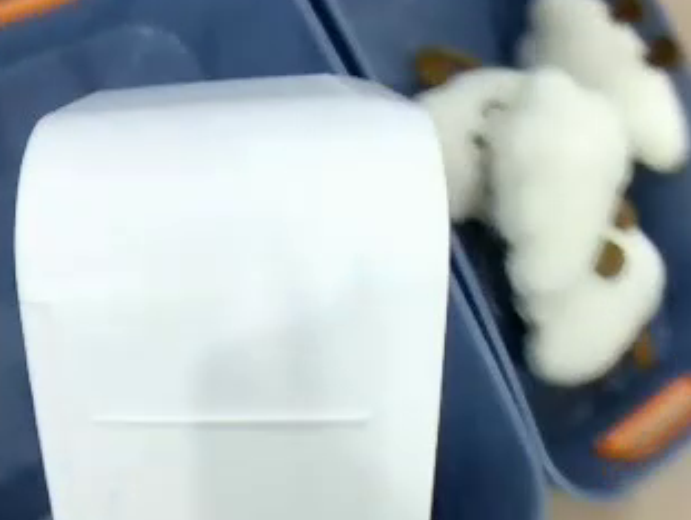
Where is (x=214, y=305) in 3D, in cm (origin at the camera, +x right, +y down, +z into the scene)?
(-1.3, 0.5, 8.1)

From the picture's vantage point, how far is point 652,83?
0.38 meters

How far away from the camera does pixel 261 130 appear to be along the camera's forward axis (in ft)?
0.27

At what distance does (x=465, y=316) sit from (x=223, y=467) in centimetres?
20.4

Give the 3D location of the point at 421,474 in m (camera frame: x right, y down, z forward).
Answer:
(0.009, 0.024, 0.090)

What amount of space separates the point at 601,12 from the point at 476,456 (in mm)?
232

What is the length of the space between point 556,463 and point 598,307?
0.07 m

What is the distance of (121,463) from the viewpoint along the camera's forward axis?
0.276ft

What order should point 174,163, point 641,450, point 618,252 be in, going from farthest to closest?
point 618,252
point 641,450
point 174,163

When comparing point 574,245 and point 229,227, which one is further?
point 574,245

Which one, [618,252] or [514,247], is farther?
[618,252]

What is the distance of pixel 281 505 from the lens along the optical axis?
8.8 cm

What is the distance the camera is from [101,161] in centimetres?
7.9

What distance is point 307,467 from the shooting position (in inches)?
3.43

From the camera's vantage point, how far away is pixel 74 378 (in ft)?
0.27

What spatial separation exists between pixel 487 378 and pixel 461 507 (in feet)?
0.22

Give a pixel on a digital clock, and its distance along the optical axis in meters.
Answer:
[234, 425], 0.085 meters

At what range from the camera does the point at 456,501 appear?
0.32m
